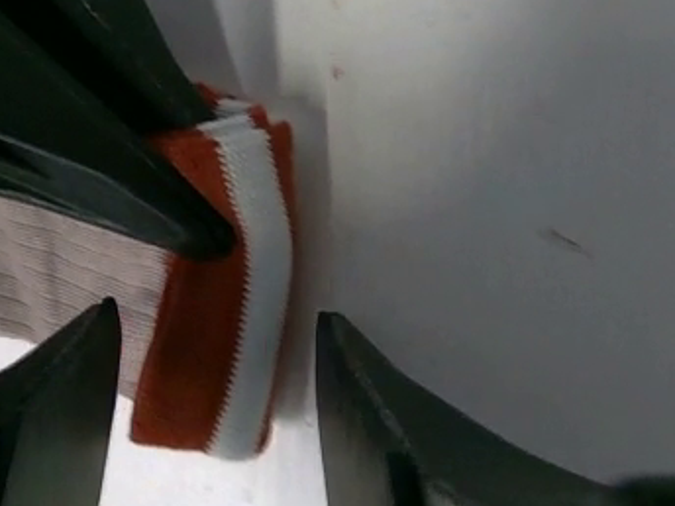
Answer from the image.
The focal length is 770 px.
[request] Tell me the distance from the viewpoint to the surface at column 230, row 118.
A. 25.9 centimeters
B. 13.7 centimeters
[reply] B.
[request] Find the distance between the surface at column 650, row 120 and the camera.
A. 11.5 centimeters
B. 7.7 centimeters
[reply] A.
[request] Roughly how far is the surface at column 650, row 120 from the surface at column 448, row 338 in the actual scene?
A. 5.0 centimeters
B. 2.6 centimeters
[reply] A.
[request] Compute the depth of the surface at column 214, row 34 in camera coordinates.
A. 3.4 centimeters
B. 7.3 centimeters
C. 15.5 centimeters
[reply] C.
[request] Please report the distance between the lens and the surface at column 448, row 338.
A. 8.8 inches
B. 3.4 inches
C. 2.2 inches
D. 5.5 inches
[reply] D.
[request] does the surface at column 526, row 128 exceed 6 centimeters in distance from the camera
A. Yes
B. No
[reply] A.
